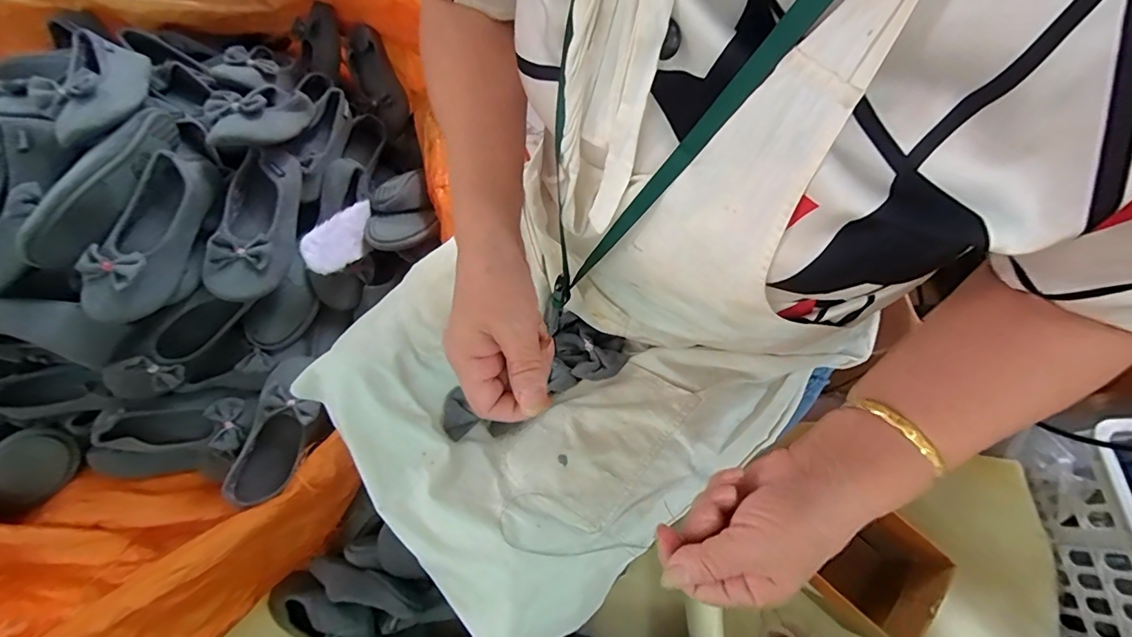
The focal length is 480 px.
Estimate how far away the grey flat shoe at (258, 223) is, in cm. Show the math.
Opposite edges: (282, 147), (223, 300)
True size across the view ≈ 23.3 cm
Size in pixels = √((282 − 223)² + (300 − 147)²) = 164 px
Depth = focal length × true size ÷ size in pixels = 480 × 23.3 ÷ 164 = 68.2 cm
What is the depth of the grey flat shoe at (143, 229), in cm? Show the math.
Opposite edges: (210, 162), (94, 320)
True size across the view ≈ 25.6 cm
Size in pixels = √((210 − 94)² + (320 − 162)²) = 196 px
Depth = focal length × true size ÷ size in pixels = 480 × 25.6 ÷ 196 = 62.7 cm
